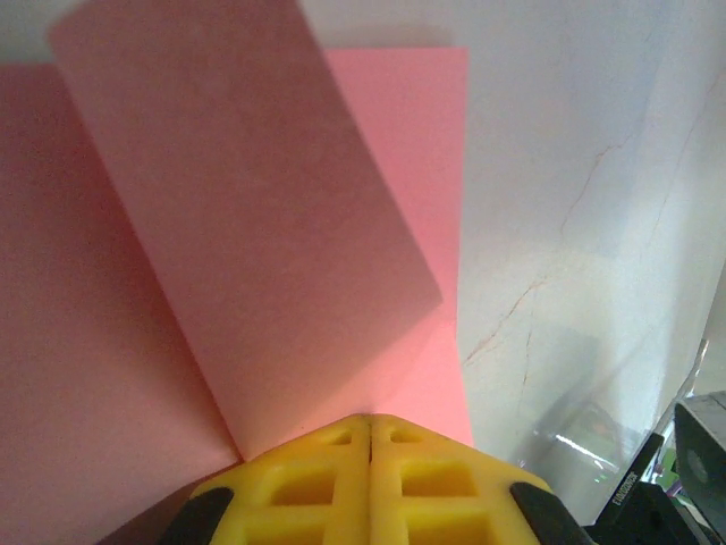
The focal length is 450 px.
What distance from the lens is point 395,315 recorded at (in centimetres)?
9.1

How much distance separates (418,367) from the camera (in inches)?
4.02

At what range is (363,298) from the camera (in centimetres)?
8.3

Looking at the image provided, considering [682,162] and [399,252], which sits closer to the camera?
[399,252]

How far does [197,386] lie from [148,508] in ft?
0.061

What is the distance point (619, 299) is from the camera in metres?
0.210

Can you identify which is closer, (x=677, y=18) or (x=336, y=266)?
(x=336, y=266)

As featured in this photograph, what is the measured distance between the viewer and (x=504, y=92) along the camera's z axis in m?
0.097

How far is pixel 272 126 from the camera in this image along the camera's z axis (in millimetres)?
61

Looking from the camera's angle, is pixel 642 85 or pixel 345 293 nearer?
pixel 345 293

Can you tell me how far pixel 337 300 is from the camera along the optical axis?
78 millimetres

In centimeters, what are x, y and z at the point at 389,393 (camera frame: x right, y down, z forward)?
(0.6, 2.6, 9.7)

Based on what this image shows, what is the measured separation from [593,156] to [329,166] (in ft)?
0.358

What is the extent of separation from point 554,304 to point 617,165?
0.057 metres

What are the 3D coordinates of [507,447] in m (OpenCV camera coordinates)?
(0.051, 0.062, 0.157)

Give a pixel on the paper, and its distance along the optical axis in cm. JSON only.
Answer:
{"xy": [248, 226], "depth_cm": 6.2}

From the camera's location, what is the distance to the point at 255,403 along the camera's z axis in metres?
0.071

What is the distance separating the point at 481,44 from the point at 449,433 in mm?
96
